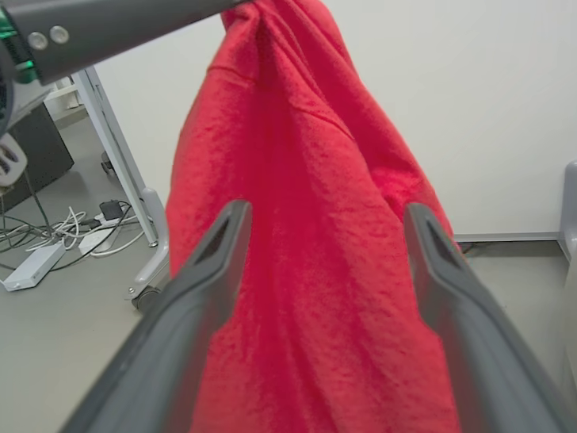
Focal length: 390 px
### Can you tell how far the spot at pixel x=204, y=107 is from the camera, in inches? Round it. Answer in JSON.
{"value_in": 6}

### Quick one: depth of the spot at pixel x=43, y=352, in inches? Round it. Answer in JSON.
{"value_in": 37}

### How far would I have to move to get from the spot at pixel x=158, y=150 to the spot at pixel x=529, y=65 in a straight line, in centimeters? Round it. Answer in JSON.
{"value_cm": 78}

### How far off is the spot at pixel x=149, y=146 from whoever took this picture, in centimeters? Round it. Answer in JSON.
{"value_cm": 93}

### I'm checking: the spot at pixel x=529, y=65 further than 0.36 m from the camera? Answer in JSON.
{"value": true}

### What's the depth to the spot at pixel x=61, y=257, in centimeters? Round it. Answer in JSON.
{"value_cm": 133}

